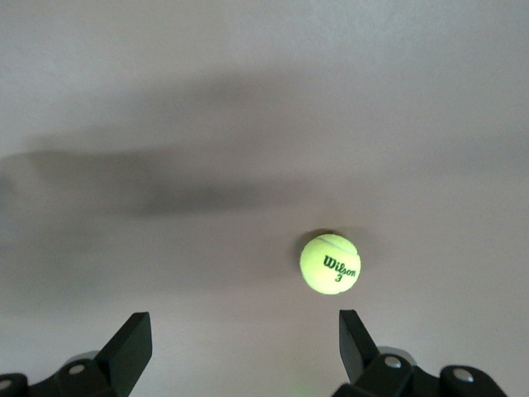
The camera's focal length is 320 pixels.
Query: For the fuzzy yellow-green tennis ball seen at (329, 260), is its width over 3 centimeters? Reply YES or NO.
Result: YES.
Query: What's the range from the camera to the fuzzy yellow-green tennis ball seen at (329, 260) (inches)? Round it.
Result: 14 inches from the camera.
